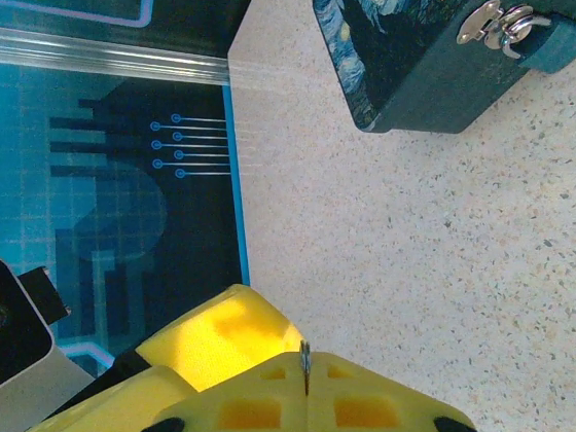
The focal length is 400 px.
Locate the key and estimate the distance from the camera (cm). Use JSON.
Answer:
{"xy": [302, 362], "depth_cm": 8.4}

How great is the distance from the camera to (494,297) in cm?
24.2

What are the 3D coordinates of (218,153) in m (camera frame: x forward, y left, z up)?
(0.805, 0.137, 0.123)

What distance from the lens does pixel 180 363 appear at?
0.131 m

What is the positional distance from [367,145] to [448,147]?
97mm

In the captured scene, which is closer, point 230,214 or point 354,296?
point 354,296

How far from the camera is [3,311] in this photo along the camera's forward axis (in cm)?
14.2

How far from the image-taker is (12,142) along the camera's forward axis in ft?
2.202

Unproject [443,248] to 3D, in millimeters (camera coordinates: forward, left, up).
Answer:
(279, -110, -23)

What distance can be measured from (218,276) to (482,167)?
58.1 centimetres

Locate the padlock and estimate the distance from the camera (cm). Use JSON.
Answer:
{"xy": [545, 34], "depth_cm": 18.3}

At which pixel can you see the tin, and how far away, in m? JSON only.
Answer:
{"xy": [424, 46], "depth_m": 0.188}

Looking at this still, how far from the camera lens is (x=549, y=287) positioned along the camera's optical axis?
21.0 cm

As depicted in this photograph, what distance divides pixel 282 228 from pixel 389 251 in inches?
9.17

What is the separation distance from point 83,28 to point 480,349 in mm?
766

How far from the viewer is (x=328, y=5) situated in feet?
0.881

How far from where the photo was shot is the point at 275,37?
553 mm

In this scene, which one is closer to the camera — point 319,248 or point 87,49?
point 319,248

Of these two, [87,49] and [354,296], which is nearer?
[354,296]

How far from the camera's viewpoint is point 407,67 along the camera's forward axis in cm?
19.9
